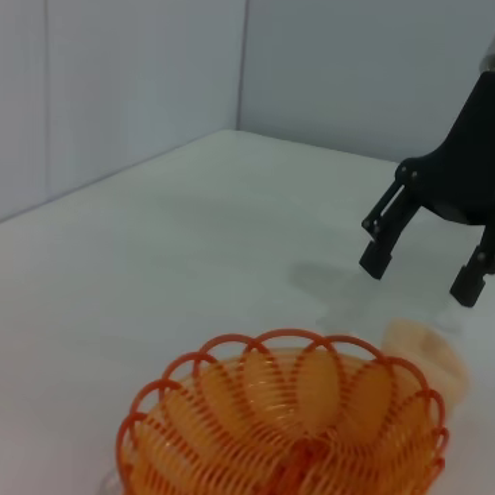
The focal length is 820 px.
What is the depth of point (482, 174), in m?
0.46
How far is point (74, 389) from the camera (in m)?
0.43
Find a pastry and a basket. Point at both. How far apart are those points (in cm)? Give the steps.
Pastry: at (430, 354), depth: about 44.4 cm
Basket: at (147, 470), depth: about 33.3 cm
Gap in the image plane: about 14.1 cm
Depth gap = 44.4 - 33.3 = 11.1 cm
Distance = sqrt(gap in the image plane^2 + depth gap^2) = sqrt(14.1^2 + 11.1^2) = 17.9 cm
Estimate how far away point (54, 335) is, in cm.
47.8
